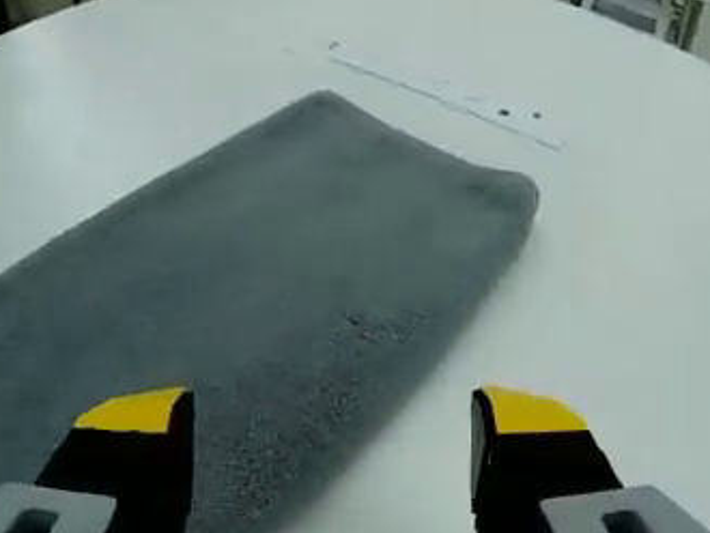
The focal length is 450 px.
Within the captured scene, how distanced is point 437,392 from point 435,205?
4.76 inches

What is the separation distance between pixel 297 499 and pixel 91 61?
0.48 m

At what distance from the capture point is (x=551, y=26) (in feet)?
1.94

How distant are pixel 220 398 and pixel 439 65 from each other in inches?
15.48

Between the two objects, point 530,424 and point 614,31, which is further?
point 614,31

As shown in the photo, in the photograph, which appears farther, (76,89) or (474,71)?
(474,71)

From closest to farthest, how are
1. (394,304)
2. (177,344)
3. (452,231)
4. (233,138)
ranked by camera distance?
(177,344)
(394,304)
(452,231)
(233,138)

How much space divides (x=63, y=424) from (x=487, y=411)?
6.75 inches

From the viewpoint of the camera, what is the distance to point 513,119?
0.37 m

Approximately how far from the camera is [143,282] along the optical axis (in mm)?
222

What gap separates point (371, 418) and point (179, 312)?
0.10 metres

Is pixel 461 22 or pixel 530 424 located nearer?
pixel 530 424

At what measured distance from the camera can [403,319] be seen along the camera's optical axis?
222 mm

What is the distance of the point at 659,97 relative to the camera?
0.45m

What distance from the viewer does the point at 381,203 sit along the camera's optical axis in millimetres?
276

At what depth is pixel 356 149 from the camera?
307mm

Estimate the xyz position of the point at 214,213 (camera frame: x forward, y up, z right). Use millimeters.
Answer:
(260, 30, -83)

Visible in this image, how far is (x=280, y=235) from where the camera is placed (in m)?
0.25

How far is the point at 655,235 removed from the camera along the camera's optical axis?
0.920 ft

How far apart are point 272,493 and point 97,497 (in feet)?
0.37

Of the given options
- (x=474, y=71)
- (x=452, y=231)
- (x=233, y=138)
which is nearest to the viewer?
(x=452, y=231)

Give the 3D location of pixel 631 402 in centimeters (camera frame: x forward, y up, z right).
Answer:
(19.5, -7.5, 14.0)

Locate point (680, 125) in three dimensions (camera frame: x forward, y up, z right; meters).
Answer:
(0.410, 0.142, 0.382)
